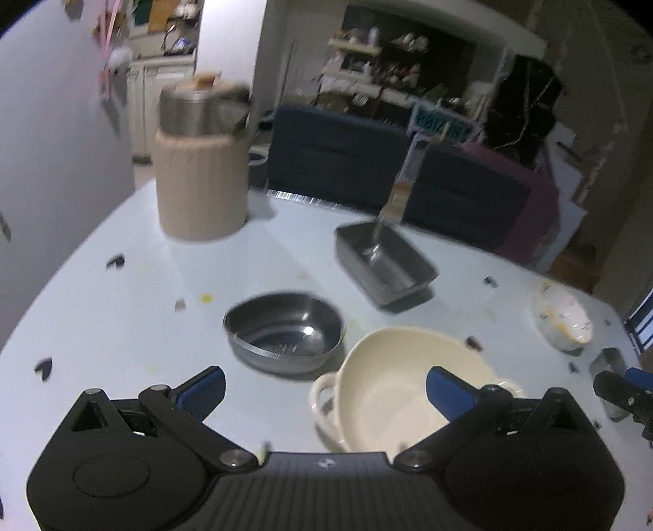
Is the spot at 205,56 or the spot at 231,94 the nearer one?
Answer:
spot at 231,94
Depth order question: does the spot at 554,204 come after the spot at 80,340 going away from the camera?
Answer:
Yes
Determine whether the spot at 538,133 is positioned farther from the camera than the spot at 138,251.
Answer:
Yes
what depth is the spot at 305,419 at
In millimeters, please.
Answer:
274
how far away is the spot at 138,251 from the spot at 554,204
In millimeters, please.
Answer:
2247
